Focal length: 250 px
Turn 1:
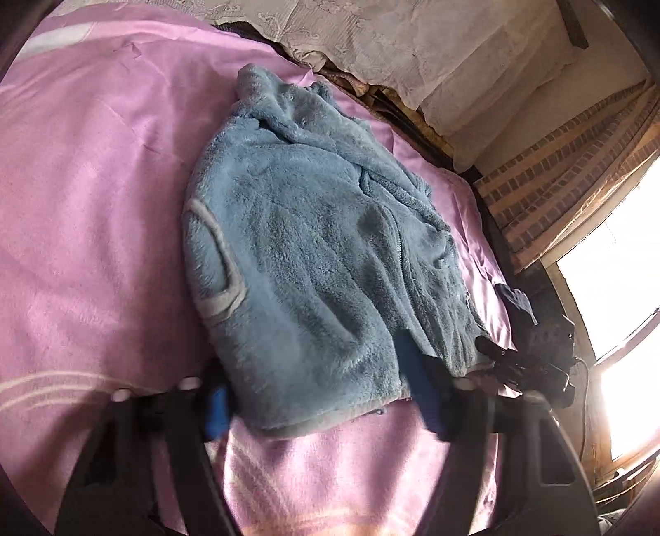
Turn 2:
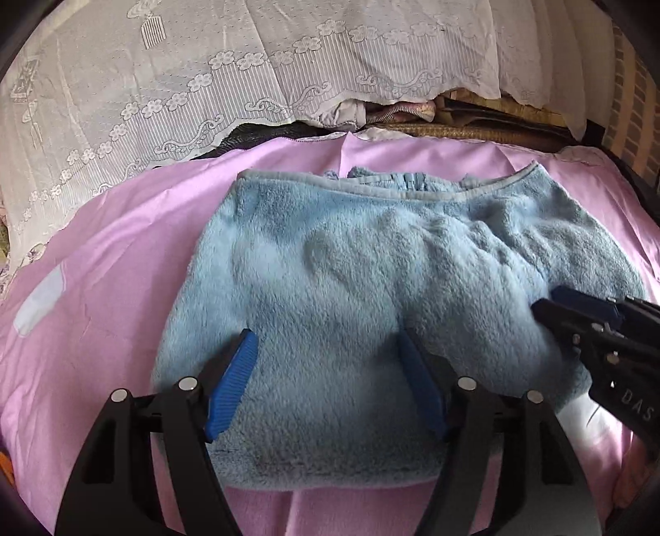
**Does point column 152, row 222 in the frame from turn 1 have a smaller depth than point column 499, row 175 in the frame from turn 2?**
Yes.

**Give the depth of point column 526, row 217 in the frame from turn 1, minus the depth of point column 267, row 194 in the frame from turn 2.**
482 millimetres.

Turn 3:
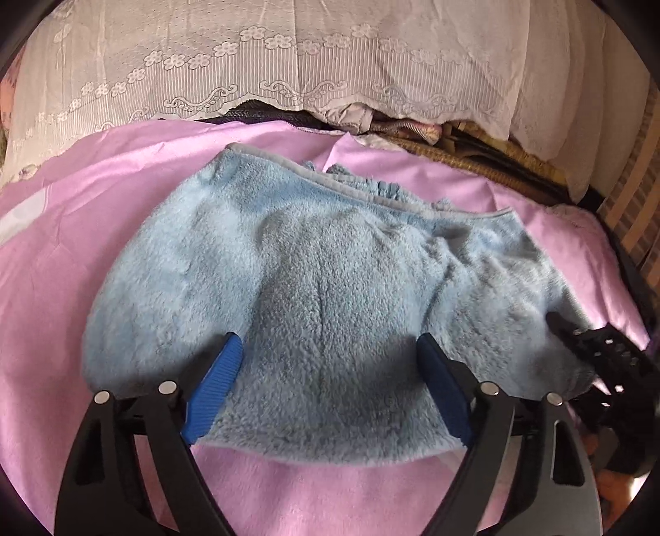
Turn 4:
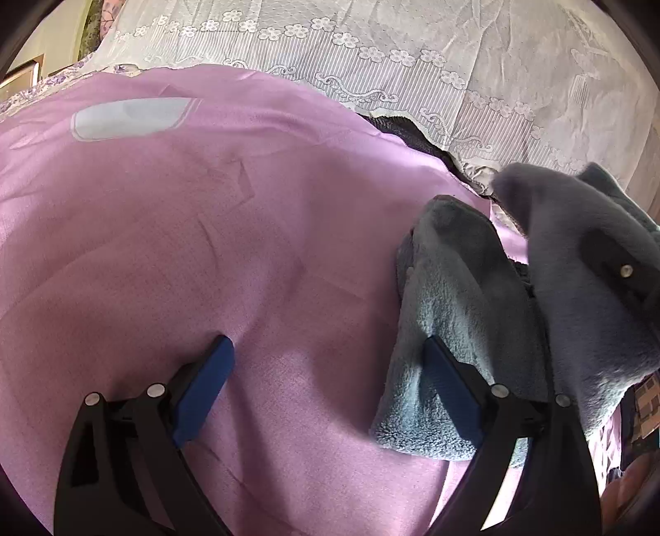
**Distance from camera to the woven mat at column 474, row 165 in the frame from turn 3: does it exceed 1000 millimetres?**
No.

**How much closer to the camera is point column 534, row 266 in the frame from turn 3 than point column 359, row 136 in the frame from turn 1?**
109 millimetres.

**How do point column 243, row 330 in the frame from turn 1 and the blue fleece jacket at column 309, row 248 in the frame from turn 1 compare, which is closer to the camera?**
Point column 243, row 330 in the frame from turn 1.

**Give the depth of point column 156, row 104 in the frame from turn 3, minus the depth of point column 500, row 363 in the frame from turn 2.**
294 millimetres.

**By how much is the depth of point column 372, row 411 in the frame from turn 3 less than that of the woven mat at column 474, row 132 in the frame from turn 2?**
334 millimetres.

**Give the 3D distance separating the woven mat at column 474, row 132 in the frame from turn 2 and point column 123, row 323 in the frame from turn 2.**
657 millimetres.

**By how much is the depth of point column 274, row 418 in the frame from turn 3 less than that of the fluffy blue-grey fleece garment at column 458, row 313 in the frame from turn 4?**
32 millimetres.

